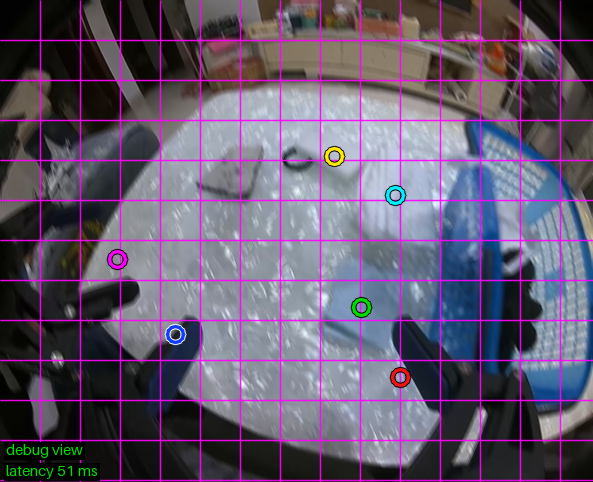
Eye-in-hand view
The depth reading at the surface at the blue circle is 85 millimetres.
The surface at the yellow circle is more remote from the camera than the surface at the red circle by 97 millimetres.
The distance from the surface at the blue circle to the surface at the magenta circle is 307 millimetres.
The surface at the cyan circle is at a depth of 233 millimetres.
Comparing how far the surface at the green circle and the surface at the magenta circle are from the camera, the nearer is the surface at the green circle.
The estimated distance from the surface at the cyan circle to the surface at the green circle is 128 millimetres.
